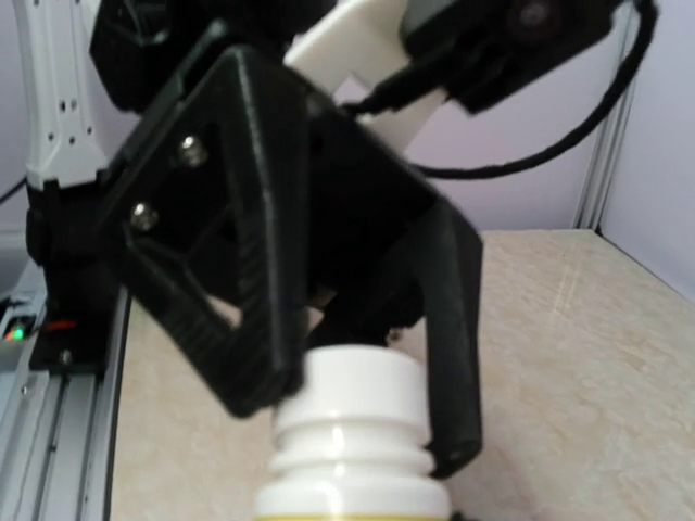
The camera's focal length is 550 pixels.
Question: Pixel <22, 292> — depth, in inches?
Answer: 22.1 inches.

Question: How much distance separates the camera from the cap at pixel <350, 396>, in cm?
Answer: 8.6 centimeters.

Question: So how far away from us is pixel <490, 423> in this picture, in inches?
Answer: 17.8 inches.

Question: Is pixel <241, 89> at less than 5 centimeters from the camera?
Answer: No.

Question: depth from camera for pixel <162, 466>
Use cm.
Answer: 38.1 centimeters.

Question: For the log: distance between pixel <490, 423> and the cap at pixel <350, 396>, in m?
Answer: 0.404 meters.

